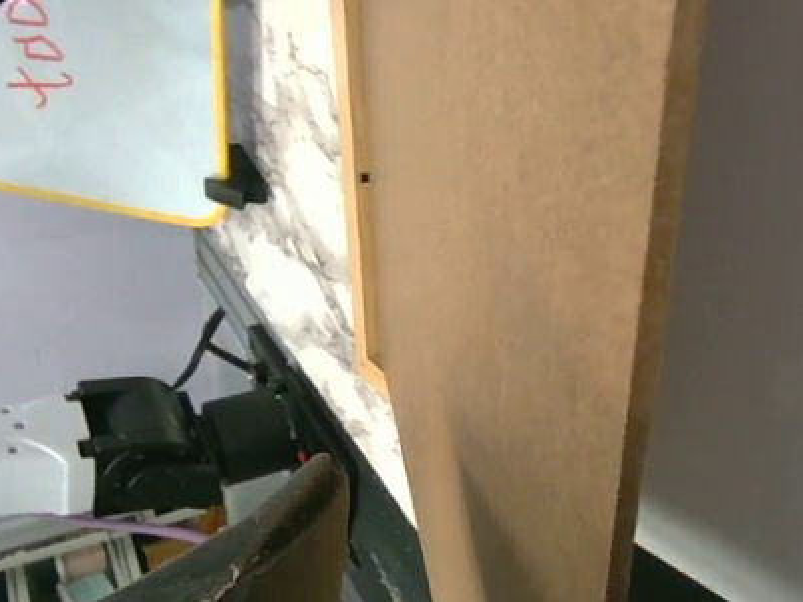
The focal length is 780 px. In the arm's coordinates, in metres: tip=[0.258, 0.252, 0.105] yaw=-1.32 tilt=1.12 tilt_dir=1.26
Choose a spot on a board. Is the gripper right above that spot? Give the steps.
Board: at (527, 48)
Going straight down, the gripper lands at: (768, 395)
Offset right in the picture: about 0.037 m (as if seen from straight overhead; perspective puts the point's pixel left of the landing spot)
Offset up in the picture: about 0.075 m
Picture right, in the arm's axes = (cos(yaw), sin(yaw)) = (cos(-1.32), sin(-1.32)) = (0.248, -0.969)
Picture up, in the arm's axes = (-sin(yaw), cos(yaw)) = (0.969, 0.248)
Move = offset right * picture right + offset up * picture up = 0.037 * (0.248, -0.969) + 0.075 * (0.969, 0.248) = (0.082, -0.017) m
New position = tip + move = (0.258, 0.252) + (0.082, -0.017) = (0.340, 0.235) m
Length of the move = sqrt(0.082^2 + (-0.017)^2) = 0.084 m
Lined up (within 0.02 m)? 0.084 >= 0.02, so no
